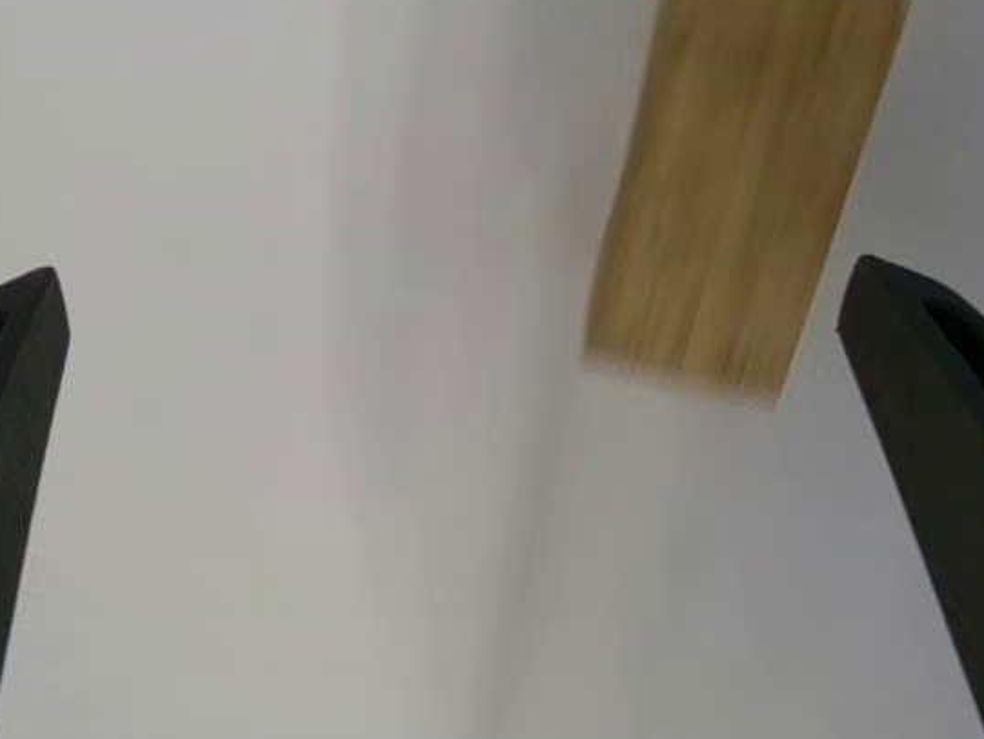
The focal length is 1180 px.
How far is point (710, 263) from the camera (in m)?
0.155
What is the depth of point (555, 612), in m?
0.232
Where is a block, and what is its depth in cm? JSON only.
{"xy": [748, 150], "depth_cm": 14.6}
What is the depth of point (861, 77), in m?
0.139
